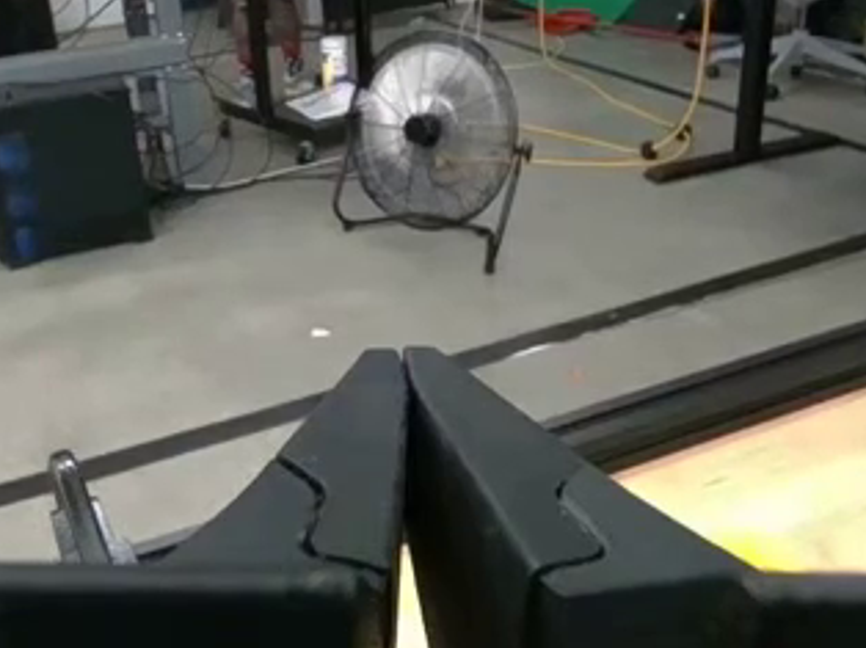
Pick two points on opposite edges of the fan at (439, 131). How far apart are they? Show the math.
True size ≈ 50.6 cm
Opposite edges: (412, 223), (468, 38)
Size in pixels = √((468 - 412)² + (223 - 38)²) = 193 px
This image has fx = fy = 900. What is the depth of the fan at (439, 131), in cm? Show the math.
Distance = focal length · true size / size in pixels = 900 · 50.6 / 193 = 236.0 cm
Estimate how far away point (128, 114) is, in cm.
250.9
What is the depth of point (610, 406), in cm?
36.7
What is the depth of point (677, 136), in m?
3.060
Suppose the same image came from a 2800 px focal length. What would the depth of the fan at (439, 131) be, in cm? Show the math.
Distance = focal length · true size / size in pixels = 2800 · 50.6 / 193 = 734.1 cm
